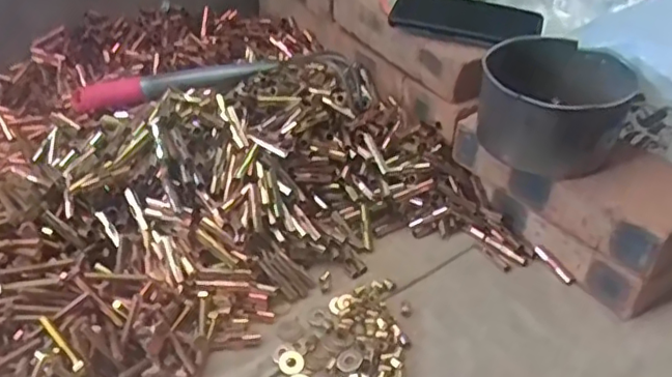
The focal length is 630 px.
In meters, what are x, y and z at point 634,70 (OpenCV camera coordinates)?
(0.271, -0.107, 0.575)

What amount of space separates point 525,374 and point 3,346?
0.439 meters

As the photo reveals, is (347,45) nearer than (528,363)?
No

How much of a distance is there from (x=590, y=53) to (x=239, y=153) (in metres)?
0.357

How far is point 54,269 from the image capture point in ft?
1.825

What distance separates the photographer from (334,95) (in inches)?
26.61

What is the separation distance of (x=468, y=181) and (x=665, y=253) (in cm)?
20.6

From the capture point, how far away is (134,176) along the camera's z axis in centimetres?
60.0

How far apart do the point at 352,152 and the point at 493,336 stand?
227mm

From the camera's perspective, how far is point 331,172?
0.659 metres

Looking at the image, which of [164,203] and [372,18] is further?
[372,18]

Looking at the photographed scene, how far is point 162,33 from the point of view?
2.695 ft

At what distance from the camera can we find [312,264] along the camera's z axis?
2.034ft

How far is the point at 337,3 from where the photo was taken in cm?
75.5

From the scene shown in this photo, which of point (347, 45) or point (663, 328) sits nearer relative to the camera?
point (663, 328)

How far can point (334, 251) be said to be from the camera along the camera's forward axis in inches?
24.51

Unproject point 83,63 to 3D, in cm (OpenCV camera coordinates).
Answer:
(-31.6, -15.7, 79.4)

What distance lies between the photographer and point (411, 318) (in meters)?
0.581

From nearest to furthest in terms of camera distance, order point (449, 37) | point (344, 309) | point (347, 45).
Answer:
1. point (344, 309)
2. point (449, 37)
3. point (347, 45)

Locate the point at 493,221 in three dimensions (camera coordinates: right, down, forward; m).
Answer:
(0.164, 0.034, 0.660)

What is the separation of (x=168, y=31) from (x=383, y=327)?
49.4cm

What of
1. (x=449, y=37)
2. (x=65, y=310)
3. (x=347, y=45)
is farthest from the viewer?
(x=347, y=45)

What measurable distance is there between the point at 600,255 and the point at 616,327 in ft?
0.216
